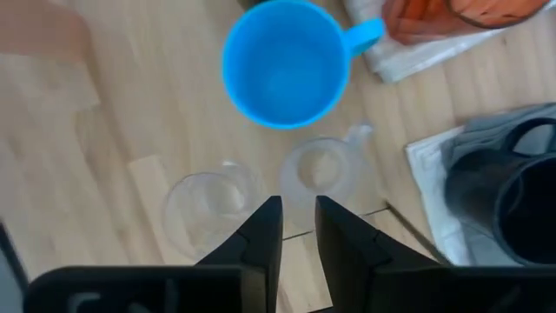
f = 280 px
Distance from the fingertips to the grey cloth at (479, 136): 11 inches.
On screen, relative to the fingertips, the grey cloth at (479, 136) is higher.
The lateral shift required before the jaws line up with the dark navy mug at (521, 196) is 10 inches to the right.
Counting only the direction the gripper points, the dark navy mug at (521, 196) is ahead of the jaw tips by 7 inches.
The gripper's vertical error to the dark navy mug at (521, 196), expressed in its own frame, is 4 inches down.
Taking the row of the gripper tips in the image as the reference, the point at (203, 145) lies above it.
